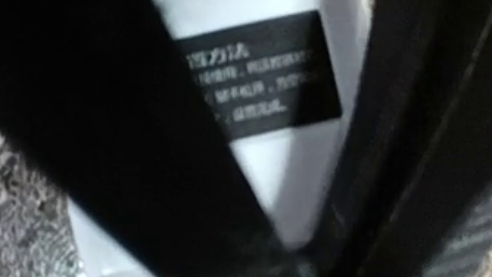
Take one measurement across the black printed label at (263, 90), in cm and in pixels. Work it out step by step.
Actual size ≈ 1.6 cm
Edge pixels: (248, 25), (272, 130)
Size in the image = √((272 − 248)² + (130 − 25)²) = 108 px
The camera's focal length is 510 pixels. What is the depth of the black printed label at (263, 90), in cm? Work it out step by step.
Distance from the camera = focal length × actual size / size in the image = 510 × 1.6 / 108 = 7.6 cm
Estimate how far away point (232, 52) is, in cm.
7.5
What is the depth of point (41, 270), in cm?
9.8
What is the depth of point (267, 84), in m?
0.07
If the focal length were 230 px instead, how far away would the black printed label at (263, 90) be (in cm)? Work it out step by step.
Distance from the camera = focal length × actual size / size in the image = 230 × 1.6 / 108 = 3.4 cm
